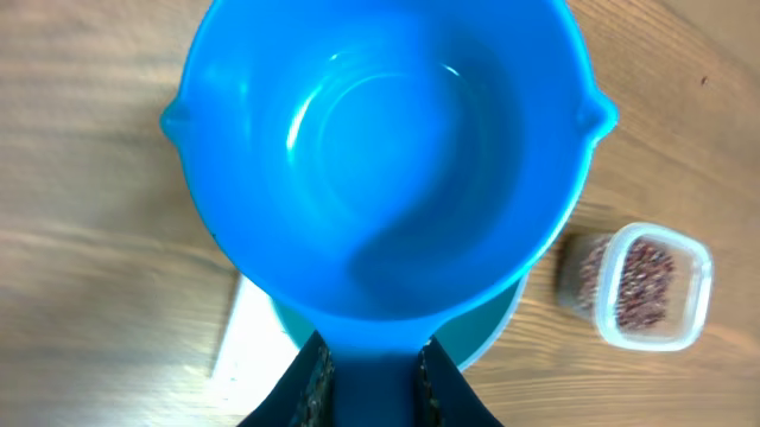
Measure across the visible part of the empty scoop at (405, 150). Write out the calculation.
Actual size ~ 8.5 cm
Edges: (236, 263), (579, 36)
Apparent size = sqrt((579 - 236)**2 + (263 - 36)**2) = 411 px
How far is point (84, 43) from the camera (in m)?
0.226
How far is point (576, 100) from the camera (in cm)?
8.3
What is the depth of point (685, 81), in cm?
49.3
